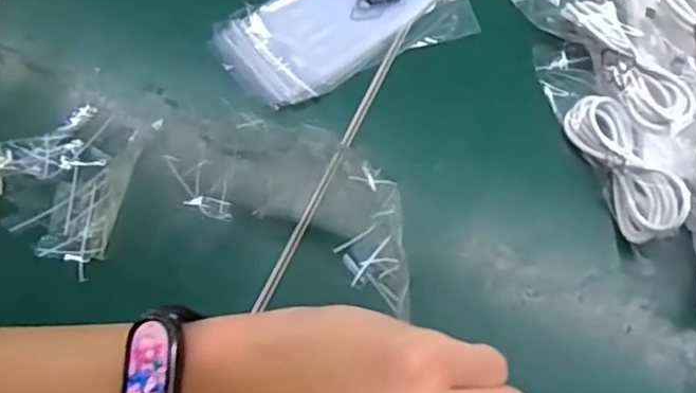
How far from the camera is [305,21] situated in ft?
1.411

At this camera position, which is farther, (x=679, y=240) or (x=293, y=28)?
(x=293, y=28)

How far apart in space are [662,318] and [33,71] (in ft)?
1.342

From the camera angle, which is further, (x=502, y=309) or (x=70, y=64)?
(x=70, y=64)

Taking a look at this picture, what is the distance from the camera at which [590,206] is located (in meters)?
0.372

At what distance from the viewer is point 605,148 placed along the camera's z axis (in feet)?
1.167

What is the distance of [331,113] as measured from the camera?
404mm

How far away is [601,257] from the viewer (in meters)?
0.362

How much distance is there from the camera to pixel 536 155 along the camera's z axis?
1.262 feet

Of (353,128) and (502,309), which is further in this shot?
(353,128)

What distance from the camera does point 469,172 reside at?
389mm

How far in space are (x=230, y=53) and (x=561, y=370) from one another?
0.269 metres

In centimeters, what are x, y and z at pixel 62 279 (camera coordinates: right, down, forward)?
(-14.7, 4.3, 36.4)

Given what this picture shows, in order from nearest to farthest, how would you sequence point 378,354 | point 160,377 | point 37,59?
point 378,354 → point 160,377 → point 37,59

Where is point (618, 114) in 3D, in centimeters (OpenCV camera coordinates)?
(16.0, -4.8, 37.4)

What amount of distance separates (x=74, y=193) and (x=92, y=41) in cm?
11.6

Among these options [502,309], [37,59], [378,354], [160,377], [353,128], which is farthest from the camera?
[37,59]

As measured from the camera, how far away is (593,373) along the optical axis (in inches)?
13.46

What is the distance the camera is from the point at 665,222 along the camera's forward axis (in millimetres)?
331

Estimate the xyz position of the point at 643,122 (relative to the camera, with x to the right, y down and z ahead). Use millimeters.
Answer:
(172, -43, 368)

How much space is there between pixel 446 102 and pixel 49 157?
23.6cm

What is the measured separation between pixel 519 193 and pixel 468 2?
133 millimetres

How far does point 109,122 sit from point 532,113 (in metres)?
0.255
